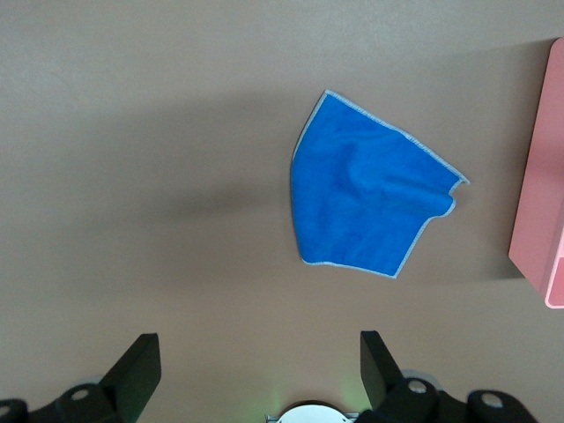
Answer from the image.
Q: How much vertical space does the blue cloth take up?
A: Approx. 0.022 m
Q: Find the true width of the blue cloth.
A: Approx. 0.217 m
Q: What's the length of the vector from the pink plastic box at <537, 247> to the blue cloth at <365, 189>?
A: Approx. 0.232 m
